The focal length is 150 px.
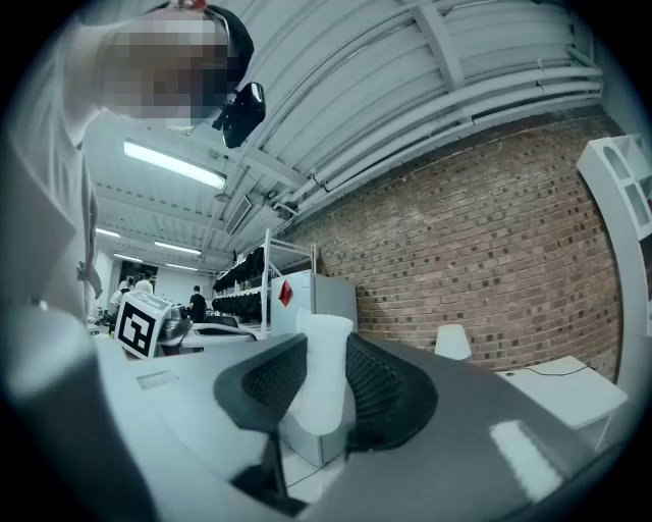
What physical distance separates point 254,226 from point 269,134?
151.4 cm

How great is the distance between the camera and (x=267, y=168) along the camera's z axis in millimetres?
1458

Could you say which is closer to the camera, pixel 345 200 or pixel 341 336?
pixel 341 336

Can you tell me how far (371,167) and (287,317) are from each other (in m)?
1.441

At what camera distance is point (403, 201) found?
3.906 feet

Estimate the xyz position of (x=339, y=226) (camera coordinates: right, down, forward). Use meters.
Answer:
(0.115, -0.362, 1.663)

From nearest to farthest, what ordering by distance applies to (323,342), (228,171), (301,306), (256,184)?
(323,342) < (301,306) < (228,171) < (256,184)

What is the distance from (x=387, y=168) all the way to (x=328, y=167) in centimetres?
57.8

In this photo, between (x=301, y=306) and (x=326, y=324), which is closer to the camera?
(x=326, y=324)

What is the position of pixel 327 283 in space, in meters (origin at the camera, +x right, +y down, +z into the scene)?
(-0.012, 0.167, 1.056)

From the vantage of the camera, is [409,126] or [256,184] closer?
[409,126]

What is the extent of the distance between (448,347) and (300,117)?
2058 mm

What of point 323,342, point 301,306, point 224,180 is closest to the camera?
point 323,342

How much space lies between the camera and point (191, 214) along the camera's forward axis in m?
2.289

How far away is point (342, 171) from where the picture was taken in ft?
4.853

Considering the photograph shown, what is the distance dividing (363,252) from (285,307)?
82.5cm

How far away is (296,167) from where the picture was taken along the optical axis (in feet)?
5.582

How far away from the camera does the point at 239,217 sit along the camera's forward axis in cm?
215.4

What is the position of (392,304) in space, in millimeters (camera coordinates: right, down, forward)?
(495, 347, 1128)

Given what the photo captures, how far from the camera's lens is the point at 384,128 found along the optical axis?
94.9 centimetres

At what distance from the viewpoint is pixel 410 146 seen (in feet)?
3.416

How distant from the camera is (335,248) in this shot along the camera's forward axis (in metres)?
1.654

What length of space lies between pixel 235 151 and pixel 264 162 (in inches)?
12.53
